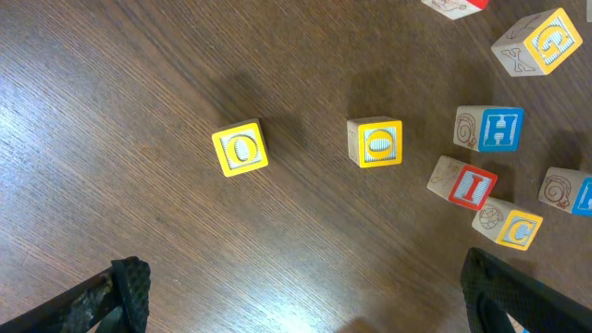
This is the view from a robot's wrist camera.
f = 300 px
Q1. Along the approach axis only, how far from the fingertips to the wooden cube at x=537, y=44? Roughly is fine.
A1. Around 141 mm to go.

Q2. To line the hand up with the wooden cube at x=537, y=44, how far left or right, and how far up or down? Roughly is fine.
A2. Go 160 mm to the right and 59 mm up.

